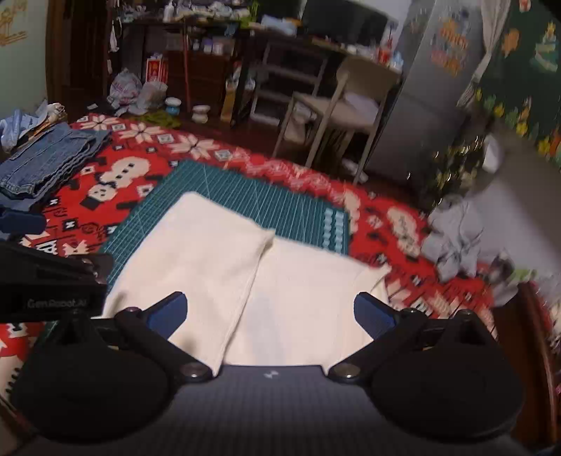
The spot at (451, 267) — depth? 36.2 cm
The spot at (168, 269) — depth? 24.1 cm
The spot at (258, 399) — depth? 4.6 cm
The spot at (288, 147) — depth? 167.8 cm
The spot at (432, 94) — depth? 121.3 cm
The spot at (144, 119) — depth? 148.5 cm
